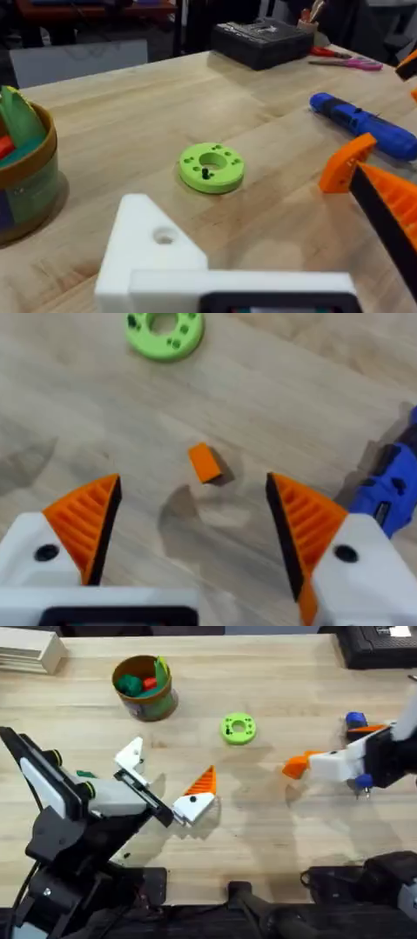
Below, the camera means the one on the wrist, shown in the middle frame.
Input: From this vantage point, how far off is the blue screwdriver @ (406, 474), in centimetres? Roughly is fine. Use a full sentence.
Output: In this image, the depth of the blue screwdriver @ (406, 474) is roughly 31 centimetres.
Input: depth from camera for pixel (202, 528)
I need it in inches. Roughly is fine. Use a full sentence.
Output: Relative to the camera, pixel (202, 528) sits at a depth of 14 inches.
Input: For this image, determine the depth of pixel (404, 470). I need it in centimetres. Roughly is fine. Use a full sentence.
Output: The depth of pixel (404, 470) is 31 centimetres.
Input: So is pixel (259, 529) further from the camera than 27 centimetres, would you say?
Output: yes
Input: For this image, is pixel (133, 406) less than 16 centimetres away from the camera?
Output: no
